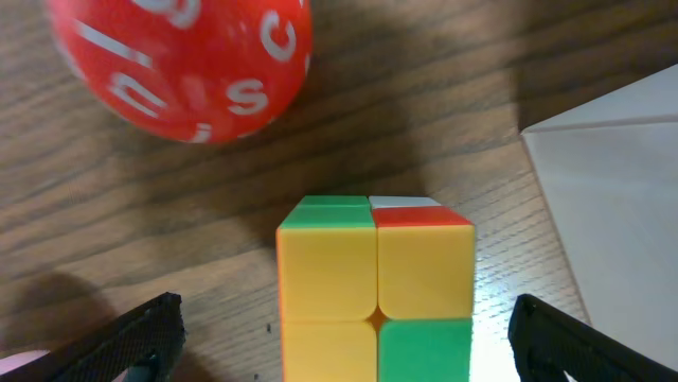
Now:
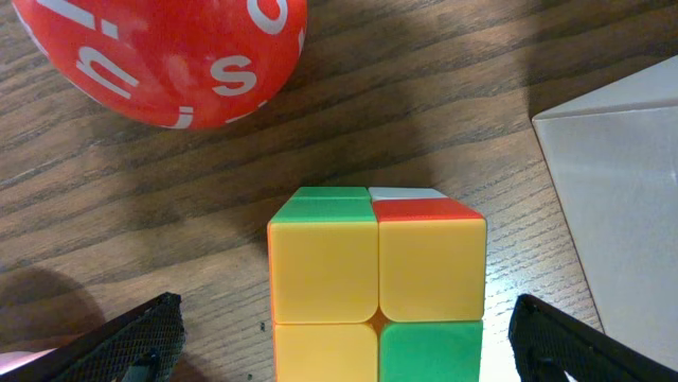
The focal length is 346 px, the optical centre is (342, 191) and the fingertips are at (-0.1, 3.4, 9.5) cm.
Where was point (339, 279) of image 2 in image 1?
[341, 280]
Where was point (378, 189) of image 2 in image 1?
[378, 198]
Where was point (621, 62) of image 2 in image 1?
[603, 80]
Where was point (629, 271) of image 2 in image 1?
[610, 274]
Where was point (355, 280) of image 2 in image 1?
[355, 282]
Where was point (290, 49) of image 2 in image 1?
[297, 73]
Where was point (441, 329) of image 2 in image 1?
[435, 327]
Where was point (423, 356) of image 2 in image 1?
[418, 352]
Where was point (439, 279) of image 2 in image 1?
[432, 280]
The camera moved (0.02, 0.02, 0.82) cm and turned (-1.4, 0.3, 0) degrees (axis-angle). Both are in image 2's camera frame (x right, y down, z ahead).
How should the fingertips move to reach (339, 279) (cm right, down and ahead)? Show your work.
In image 1: (341, 280)
Lens distortion: small
Corrected for the turn = (341, 280) rotated by (1.4, -0.3, 0) degrees = (339, 271)
Shift in y = 271 - 279 = -8 px, too small to triangulate
Depth ≈ 7.7 cm
Right of the camera = (x - centre x) × depth / focal length = (339 - 342) × 7.7 / 346 = -0.1 cm
Down from the camera = (y - centre y) × depth / focal length = (279 - 191) × 7.7 / 346 = 2.0 cm
From the fingertips = (right, down, depth) - fingertips = (-0.1, 2.0, 7.7) - (-0.1, 3.4, 9.5) = (0.0, -1.4, -1.8) cm
Would the fingertips close on that exact spot? no
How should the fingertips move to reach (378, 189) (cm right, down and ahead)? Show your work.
In image 1: (378, 198)
Lens distortion: small
Corrected for the turn = (378, 198) rotated by (1.4, -0.3, 0) degrees = (376, 190)
Shift in x = 376 - 378 = -2 px, too small to triangulate
Depth ≈ 12.2 cm
Right of the camera = (x - centre x) × depth / focal length = (378 - 342) × 12.2 / 346 = 1.3 cm
Down from the camera = (y - centre y) × depth / focal length = (189 - 191) × 12.2 / 346 = -0.1 cm
From the fingertips = (right, down, depth) - fingertips = (1.3, -0.1, 12.2) - (-0.1, 3.4, 9.5) = (1.4, -3.5, 2.7) cm
Would the fingertips close on that exact spot? no
